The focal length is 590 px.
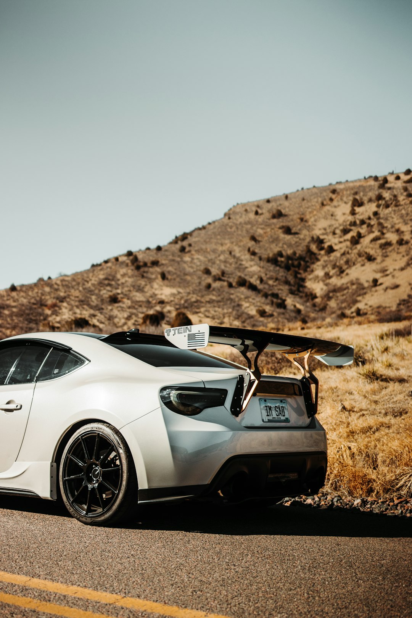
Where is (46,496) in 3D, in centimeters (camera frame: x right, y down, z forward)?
(-130, 153, 484)

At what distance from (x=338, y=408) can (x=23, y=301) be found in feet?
146

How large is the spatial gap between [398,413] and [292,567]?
6637 millimetres

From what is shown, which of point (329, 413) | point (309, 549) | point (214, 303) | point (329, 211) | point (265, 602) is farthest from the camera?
point (329, 211)

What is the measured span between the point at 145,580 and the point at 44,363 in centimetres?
247

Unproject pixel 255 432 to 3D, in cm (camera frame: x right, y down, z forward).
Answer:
(37, 94, 453)

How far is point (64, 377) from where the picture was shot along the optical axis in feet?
16.7

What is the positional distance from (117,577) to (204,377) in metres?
1.59

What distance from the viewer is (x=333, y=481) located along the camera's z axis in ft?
21.6

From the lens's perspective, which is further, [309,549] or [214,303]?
[214,303]

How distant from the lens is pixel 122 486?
4.44 meters

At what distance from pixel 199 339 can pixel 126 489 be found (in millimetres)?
1254

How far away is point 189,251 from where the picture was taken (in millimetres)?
68000

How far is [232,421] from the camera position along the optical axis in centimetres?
446

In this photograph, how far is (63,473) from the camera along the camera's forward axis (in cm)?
479

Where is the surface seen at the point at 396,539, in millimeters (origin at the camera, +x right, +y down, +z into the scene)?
(1477, 1785, 4598)

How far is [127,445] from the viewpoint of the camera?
14.7ft

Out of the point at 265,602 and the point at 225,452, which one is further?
the point at 225,452

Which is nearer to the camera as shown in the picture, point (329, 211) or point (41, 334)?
point (41, 334)

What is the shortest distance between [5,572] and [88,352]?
1989 mm

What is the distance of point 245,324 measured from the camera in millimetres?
50906

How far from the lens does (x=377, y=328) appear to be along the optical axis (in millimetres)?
31281

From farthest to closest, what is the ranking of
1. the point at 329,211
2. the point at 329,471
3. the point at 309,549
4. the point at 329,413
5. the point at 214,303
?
1. the point at 329,211
2. the point at 214,303
3. the point at 329,413
4. the point at 329,471
5. the point at 309,549
